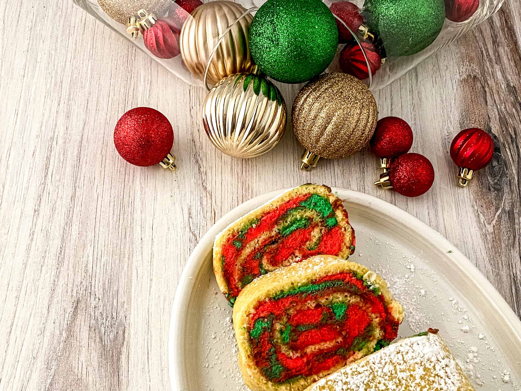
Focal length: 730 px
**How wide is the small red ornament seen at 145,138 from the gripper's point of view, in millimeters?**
38 mm

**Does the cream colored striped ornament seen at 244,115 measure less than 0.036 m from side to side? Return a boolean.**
false

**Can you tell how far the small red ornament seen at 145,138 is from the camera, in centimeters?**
46.6 cm

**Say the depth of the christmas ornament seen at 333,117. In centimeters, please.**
44.9 cm

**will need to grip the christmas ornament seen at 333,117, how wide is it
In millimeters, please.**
66 mm

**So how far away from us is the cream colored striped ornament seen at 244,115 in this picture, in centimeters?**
44.6 cm

